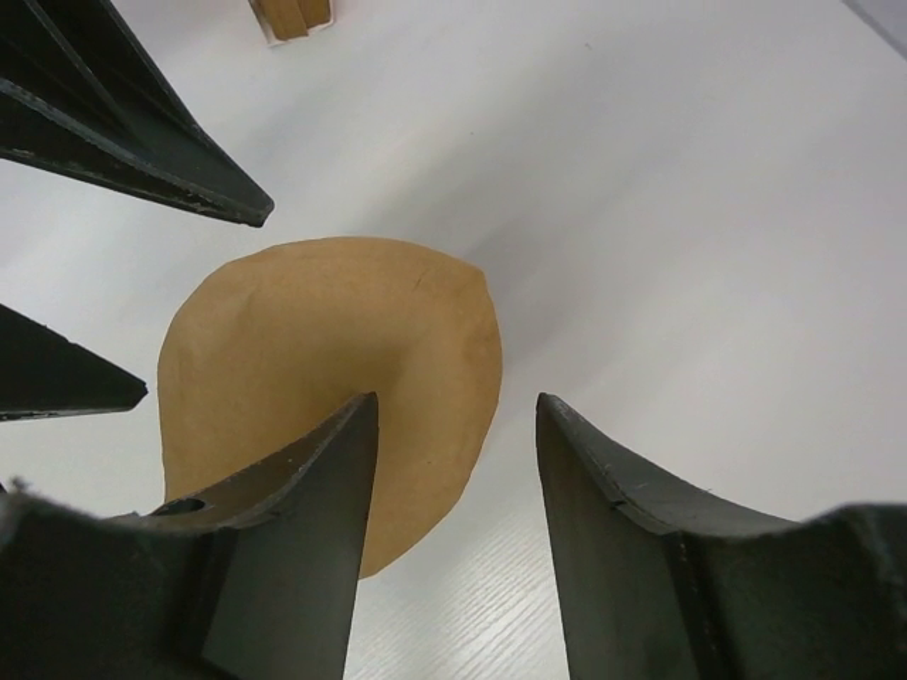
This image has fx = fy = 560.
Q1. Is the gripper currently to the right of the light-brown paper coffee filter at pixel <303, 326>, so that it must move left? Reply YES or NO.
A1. YES

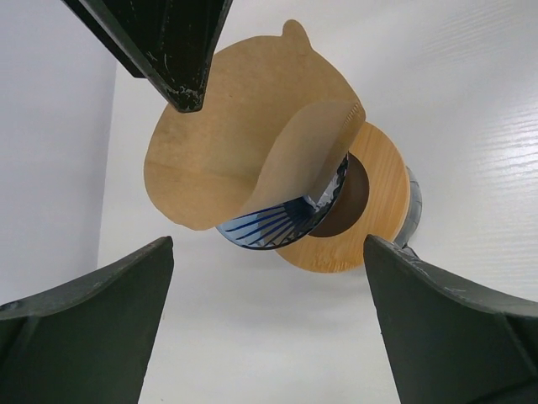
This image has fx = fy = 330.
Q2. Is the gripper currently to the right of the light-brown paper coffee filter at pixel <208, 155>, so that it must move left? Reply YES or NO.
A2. YES

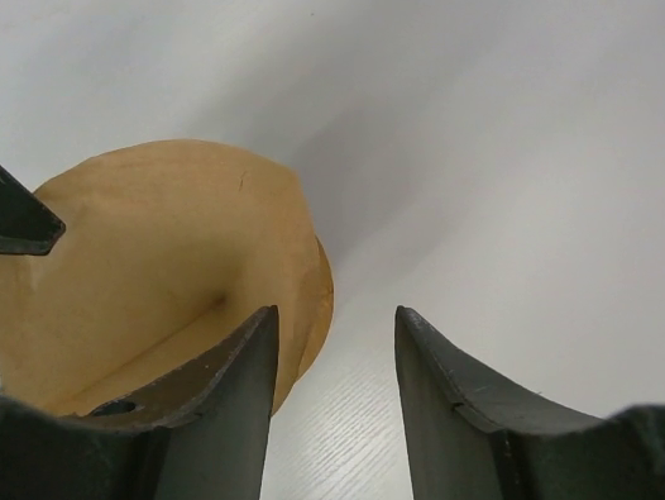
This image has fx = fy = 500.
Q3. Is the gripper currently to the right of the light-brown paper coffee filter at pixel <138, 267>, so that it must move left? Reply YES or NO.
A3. YES

